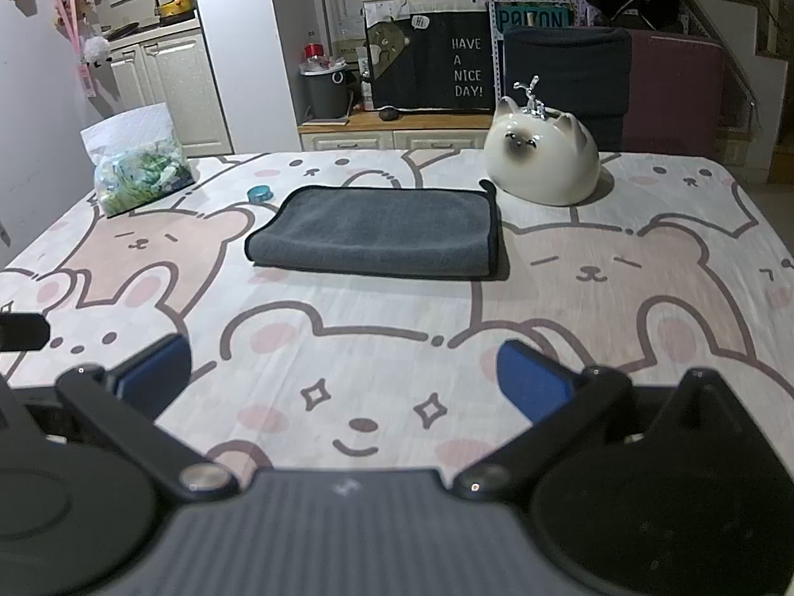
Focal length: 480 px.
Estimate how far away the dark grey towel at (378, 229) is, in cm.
61.2
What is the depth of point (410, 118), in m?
2.359
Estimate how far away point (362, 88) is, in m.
2.491
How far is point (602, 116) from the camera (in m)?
1.228
